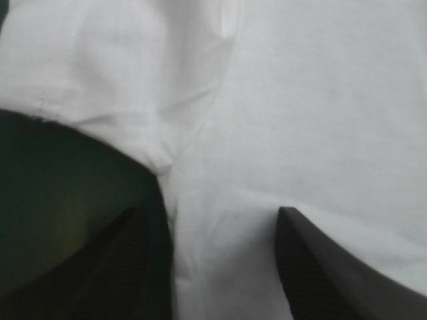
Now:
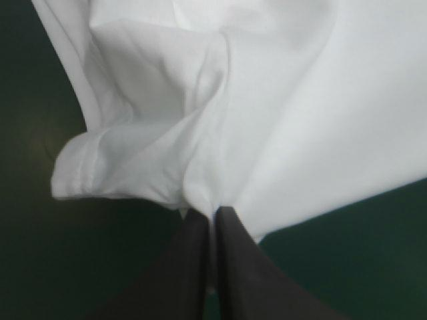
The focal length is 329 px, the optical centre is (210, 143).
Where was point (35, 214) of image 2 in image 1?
out of view
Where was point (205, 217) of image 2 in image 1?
on the gripper
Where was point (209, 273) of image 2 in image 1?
on the gripper
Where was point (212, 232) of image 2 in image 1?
on the gripper
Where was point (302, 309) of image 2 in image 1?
on the gripper
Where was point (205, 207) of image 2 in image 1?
moved
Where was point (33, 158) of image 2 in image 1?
out of view
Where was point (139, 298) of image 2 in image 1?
on the gripper
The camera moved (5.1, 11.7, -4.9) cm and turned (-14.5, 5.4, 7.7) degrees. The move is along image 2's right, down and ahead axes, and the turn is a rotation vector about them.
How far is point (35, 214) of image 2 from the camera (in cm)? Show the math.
In image 1: out of view, so can't triangulate
Depth by eye ~ 21.0 cm
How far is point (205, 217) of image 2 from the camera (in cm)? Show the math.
In image 1: it moves with the camera, so can't triangulate
Depth by eye ~ 10.6 cm
